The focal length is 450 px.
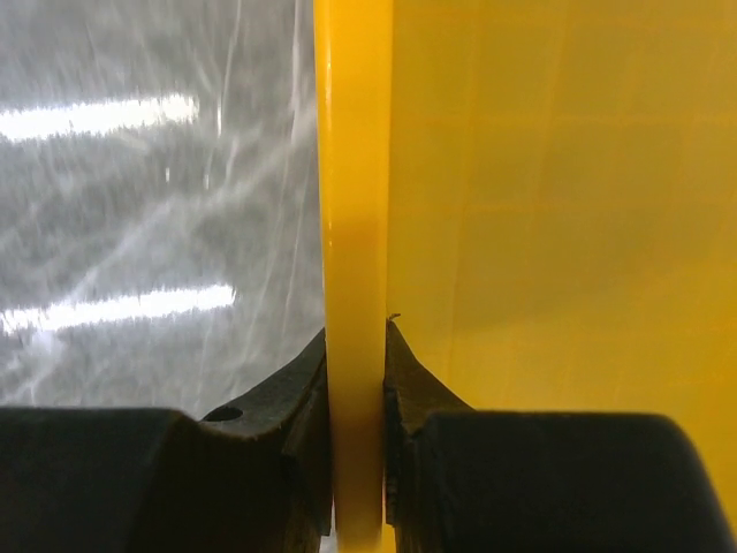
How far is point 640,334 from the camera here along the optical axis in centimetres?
18.6

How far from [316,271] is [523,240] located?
8.2 cm

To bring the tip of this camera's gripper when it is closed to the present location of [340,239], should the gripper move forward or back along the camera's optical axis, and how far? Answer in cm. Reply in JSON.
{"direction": "back", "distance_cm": 6.7}

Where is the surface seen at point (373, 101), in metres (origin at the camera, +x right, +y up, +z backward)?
(-0.001, 0.029, -0.076)

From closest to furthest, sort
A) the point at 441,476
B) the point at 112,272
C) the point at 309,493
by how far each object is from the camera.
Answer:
the point at 441,476 < the point at 309,493 < the point at 112,272

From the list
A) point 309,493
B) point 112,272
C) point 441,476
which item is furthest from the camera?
point 112,272

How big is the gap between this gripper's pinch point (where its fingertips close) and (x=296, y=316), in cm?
4.8

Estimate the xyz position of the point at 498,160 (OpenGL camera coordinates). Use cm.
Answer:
(4.3, 4.0, -16.1)

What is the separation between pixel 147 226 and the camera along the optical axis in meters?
0.167

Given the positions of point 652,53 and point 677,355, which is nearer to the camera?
point 652,53

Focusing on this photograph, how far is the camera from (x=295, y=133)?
0.162 meters

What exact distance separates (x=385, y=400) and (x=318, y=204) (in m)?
0.097

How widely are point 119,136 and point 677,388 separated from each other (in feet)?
0.812

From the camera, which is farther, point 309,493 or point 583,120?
point 583,120

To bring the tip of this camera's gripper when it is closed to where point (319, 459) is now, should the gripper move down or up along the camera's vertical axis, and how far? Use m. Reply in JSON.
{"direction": "down", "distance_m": 0.020}

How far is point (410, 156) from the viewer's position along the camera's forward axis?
0.145 meters

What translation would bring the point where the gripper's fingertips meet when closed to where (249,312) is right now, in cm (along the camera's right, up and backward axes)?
(-4.7, 0.3, -3.6)

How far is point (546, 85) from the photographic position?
0.152 meters

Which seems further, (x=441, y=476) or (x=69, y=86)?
(x=69, y=86)

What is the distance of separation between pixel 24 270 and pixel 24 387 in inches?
2.11

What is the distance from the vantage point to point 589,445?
0.032 m

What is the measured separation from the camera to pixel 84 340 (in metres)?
0.181

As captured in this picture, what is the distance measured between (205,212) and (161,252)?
0.94 inches

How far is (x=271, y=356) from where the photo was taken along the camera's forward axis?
0.194 meters

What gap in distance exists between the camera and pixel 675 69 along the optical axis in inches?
6.05

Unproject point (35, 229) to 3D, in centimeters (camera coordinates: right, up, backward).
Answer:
(-12.5, 1.6, -16.3)

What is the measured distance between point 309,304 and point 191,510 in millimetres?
147
